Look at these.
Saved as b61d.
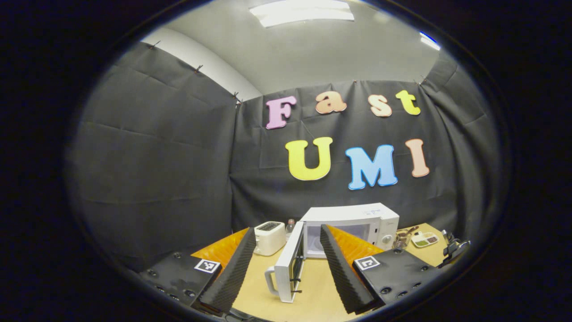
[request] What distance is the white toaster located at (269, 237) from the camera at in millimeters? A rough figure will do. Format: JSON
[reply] {"value_mm": 667}
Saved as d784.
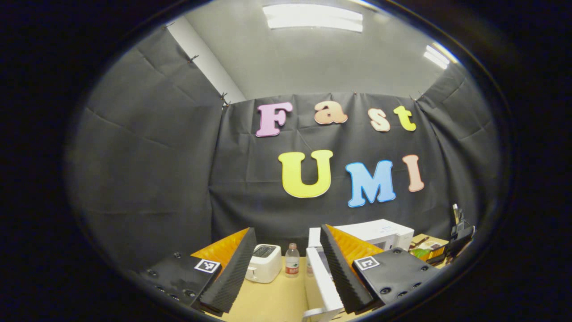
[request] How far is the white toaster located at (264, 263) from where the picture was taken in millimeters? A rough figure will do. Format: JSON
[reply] {"value_mm": 453}
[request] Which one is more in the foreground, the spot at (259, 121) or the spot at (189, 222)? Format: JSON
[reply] {"value": "spot at (189, 222)"}
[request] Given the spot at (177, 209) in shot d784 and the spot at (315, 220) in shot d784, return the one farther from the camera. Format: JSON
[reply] {"value": "spot at (315, 220) in shot d784"}
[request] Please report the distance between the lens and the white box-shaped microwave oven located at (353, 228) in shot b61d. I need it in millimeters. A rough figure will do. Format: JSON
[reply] {"value_mm": 561}
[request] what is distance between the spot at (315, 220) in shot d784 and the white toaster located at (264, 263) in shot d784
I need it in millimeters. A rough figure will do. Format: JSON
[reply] {"value_mm": 449}
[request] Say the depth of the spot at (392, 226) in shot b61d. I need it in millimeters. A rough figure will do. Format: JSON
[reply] {"value_mm": 420}
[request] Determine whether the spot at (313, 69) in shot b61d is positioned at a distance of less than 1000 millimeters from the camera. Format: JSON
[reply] {"value": false}
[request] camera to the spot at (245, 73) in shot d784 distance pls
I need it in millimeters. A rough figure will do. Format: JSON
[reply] {"value_mm": 2064}
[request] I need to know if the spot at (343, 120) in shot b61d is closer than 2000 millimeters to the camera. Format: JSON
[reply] {"value": true}
